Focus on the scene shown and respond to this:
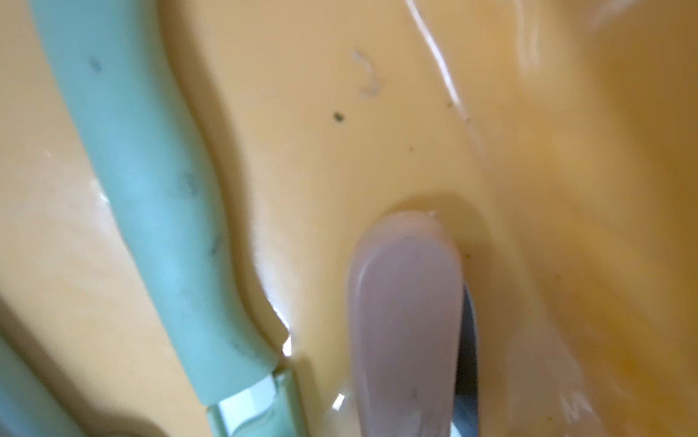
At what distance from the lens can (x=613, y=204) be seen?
0.08 meters

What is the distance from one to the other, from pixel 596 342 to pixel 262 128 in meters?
0.08

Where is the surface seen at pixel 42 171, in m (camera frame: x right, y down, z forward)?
(-0.056, -0.008, 0.083)

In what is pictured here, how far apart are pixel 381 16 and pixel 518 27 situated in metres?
0.02

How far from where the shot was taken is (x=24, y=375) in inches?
3.78

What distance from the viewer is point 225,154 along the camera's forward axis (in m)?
0.08

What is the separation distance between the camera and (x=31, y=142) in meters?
0.08

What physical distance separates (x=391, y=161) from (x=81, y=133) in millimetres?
52

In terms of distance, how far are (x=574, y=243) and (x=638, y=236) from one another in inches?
0.54

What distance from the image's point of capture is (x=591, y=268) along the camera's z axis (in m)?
0.08

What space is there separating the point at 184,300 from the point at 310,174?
3.3 cm

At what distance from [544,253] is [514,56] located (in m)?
0.04

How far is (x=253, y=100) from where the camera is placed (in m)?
0.08

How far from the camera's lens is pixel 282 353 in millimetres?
92

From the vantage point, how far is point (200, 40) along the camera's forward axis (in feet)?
0.24

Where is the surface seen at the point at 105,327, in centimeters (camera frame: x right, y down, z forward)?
(-5.2, 2.2, 9.3)

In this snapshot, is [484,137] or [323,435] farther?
[323,435]

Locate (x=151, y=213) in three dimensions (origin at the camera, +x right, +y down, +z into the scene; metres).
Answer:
(-0.033, 0.000, 0.075)

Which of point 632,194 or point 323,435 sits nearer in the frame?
point 632,194

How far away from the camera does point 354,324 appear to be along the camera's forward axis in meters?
0.08
